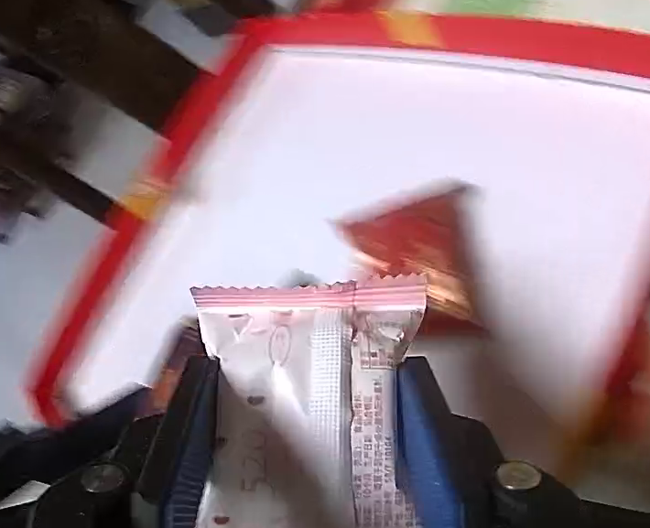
(1) What's the range from the camera to pixel (501, 410) (centimetres)?
Solution: 16.5 centimetres
(2) Which is more close to camera, pixel (229, 58) or pixel (517, 328)?
Solution: pixel (517, 328)
(3) Point to a pink-and-white wrapped snack.
Solution: (304, 419)
